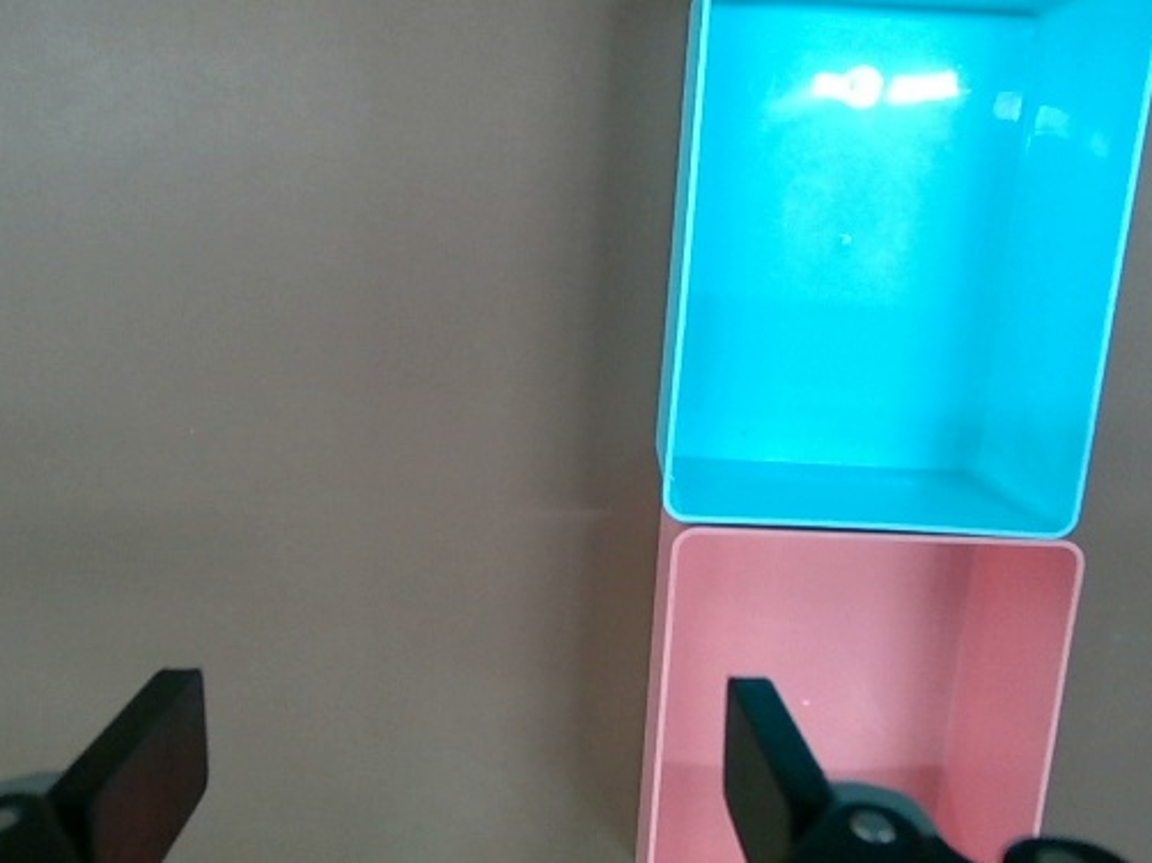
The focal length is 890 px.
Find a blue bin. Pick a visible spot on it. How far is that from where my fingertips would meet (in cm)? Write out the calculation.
Where the fingertips would meet: at (472, 694), depth ≈ 16.4 cm
Blue bin: at (916, 109), depth ≈ 56.3 cm
Forward = object depth − fingertip depth = 56.3 − 16.4 = 39.9 cm
Right of the fingertips ≈ 25.6 cm
Down from the fingertips ≈ -22.7 cm
Distance = √(forward² + right² + down²) = √(39.9² + 25.6² + (-22.7)²) = 52.6 cm
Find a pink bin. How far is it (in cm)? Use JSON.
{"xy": [909, 652], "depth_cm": 62.2}
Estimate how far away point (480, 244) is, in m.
0.577
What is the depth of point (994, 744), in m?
0.580
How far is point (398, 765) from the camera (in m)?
0.639
